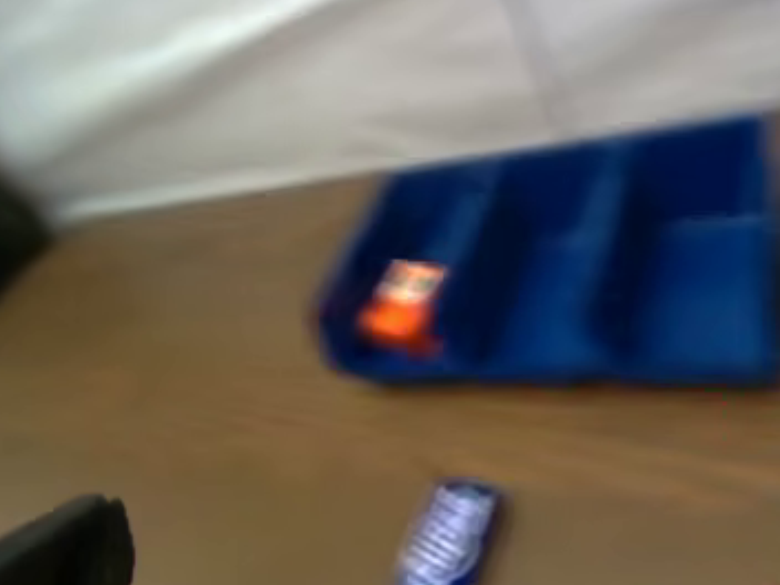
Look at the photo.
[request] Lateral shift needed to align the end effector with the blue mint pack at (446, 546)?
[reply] left 1.9 centimeters
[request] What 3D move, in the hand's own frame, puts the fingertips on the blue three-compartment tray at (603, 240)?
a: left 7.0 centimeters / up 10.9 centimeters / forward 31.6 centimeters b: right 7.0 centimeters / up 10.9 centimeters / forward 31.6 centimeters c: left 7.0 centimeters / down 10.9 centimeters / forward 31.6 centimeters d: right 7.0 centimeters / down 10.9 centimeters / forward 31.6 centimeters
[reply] d
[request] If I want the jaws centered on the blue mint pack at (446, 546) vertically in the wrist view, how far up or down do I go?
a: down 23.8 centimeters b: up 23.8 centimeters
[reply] a
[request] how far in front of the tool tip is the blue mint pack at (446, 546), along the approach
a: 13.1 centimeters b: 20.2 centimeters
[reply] b
